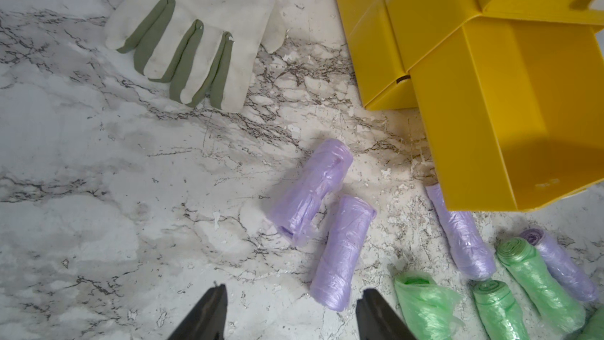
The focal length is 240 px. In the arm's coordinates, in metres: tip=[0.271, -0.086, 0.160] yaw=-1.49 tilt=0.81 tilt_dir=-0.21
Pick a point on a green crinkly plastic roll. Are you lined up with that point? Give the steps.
Green crinkly plastic roll: pixel (561, 310)
Going straight down, the gripper lands at: (246, 264)
Offset right in the picture: about 0.360 m
Offset up in the picture: about -0.055 m
Picture right, in the arm's axes = (cos(yaw), sin(yaw)) = (cos(-1.49), sin(-1.49)) = (0.081, -0.997)
Picture up, in the arm's axes = (-sin(yaw), cos(yaw)) = (0.997, 0.081)
Move = offset right * picture right + offset up * picture up = 0.360 * (0.081, -0.997) + (-0.055) * (0.997, 0.081) = (-0.026, -0.363) m
Target = tip + move = (0.271, -0.086) + (-0.026, -0.363) = (0.245, -0.449) m
Distance to move = sqrt((-0.026)^2 + (-0.363)^2) = 0.364 m
Lined up (within 0.02 m)? 0.364 >= 0.02, so no
